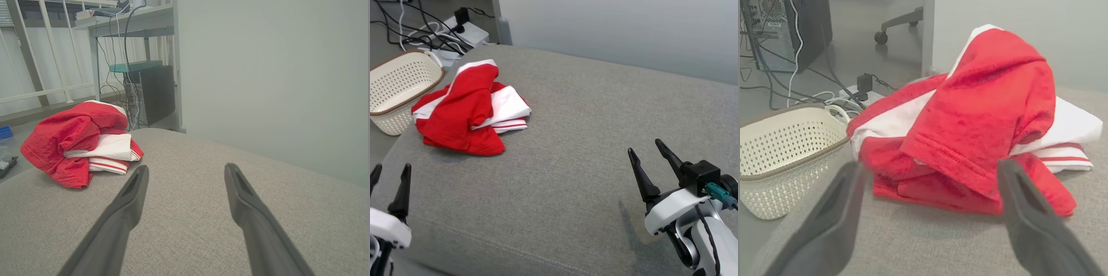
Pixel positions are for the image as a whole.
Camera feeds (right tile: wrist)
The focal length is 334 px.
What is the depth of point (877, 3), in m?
2.687
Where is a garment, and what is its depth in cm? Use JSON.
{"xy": [977, 124], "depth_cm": 24.0}
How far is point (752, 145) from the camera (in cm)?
91.5
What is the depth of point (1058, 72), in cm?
80.6
